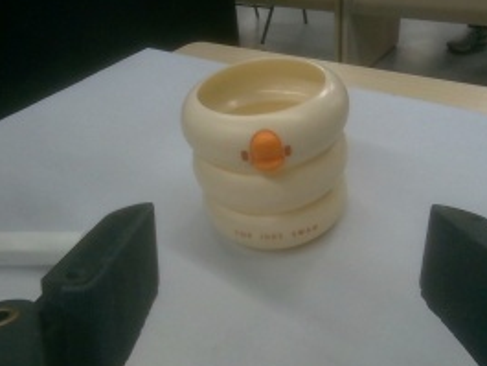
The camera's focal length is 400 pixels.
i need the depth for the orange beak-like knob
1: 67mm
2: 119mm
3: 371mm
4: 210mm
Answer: 4
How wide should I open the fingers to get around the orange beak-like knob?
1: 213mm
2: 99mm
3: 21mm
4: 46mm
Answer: 3
